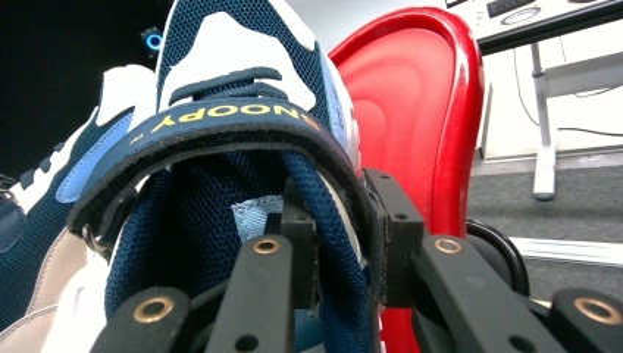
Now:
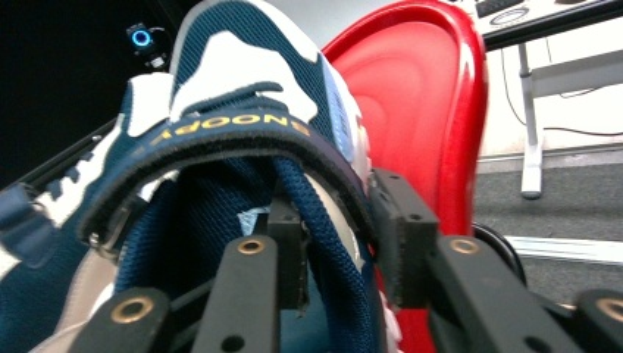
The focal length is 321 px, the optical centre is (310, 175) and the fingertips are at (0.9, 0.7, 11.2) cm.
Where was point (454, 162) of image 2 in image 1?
[449, 163]
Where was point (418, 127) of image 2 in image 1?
[415, 129]
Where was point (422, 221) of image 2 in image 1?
[407, 220]
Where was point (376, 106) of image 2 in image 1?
[378, 110]
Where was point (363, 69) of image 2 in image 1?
[366, 75]
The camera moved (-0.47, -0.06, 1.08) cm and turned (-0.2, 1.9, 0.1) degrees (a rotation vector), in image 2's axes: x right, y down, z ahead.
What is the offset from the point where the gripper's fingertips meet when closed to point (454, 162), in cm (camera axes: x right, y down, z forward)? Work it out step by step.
Same point in image 1: (449, 163)
Lens distortion: small
Without the rotation = (449, 163) rotated by (0.2, -1.9, -0.1) degrees = (437, 162)
Disparity in x = 437 − 454 = -17 px
Pixels from centre = 437 − 310 = 127 px
Depth = (focal length × move right − pixels from centre × move ahead) / disparity = (321 × (-0.47) − 127 × 1.08) / (-17) = (-150.87 − 137.16) / (-17) = -288.03 / (-17) = 16.9 cm
Right of the camera = (x − centre x) × depth / focal length = (454 − 310) × 16.9 / 321 = 7.6 cm
Down from the camera = (y − centre y) × depth / focal length = (162 − 175) × 16.9 / 321 = -0.7 cm
Offset = (right, down, depth) − fingertips = (7.6, -0.7, 16.9) − (0.9, 0.7, 11.2) = (6.7, -1.4, 5.7) cm
If I closed now, would that point be between the fingertips? no
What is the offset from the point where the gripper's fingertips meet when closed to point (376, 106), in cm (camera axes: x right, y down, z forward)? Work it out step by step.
Same point in image 1: (378, 110)
Lens distortion: small
Without the rotation = (378, 110) rotated by (0.2, -1.9, -0.1) degrees = (367, 109)
Disparity in x = 367 − 376 = -9 px, too small to triangulate
Estimated depth ≈ 21.5 cm
Right of the camera = (x − centre x) × depth / focal length = (376 − 310) × 21.5 / 321 = 4.4 cm
Down from the camera = (y − centre y) × depth / focal length = (106 − 175) × 21.5 / 321 = -4.6 cm
Offset = (right, down, depth) − fingertips = (4.4, -4.6, 21.5) − (0.9, 0.7, 11.2) = (3.5, -5.3, 10.3) cm
If I closed now, would that point be between the fingertips? no
